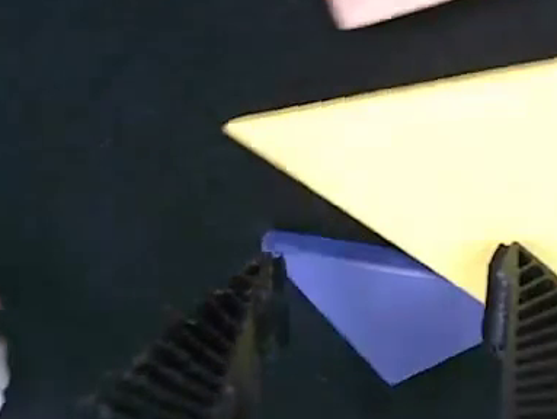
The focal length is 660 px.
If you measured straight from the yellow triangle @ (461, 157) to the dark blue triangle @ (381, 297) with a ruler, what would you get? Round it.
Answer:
Around 4 centimeters
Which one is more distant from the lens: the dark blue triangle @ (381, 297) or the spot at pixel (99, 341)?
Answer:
The spot at pixel (99, 341)
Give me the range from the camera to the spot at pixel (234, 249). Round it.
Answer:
Around 15 centimeters
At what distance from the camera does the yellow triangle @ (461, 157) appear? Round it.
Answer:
Around 12 centimeters
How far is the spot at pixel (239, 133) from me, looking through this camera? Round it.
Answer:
Around 13 centimeters
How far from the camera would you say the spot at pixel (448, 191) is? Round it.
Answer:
Around 13 centimeters
